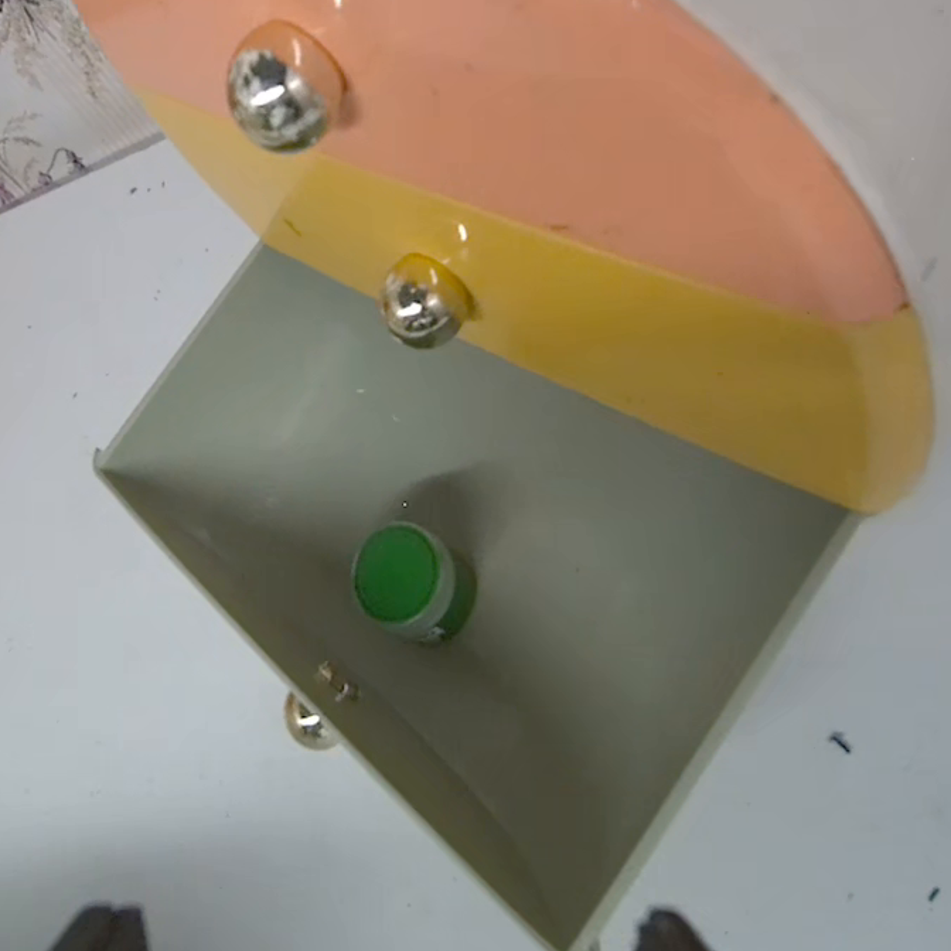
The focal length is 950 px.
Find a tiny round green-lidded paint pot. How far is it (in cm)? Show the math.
Pixel: (411, 585)
Opposite edges: (379, 623), (445, 546)
Size in the image = √((445 − 379)² + (623 − 546)²) = 101 px
Actual size ≈ 3.2 cm
Distance from the camera = focal length × actual size ÷ size in the image = 950 × 3.2 ÷ 101 = 30.1 cm
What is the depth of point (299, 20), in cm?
17.6
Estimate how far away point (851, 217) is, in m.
0.139
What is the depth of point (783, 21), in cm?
12.8
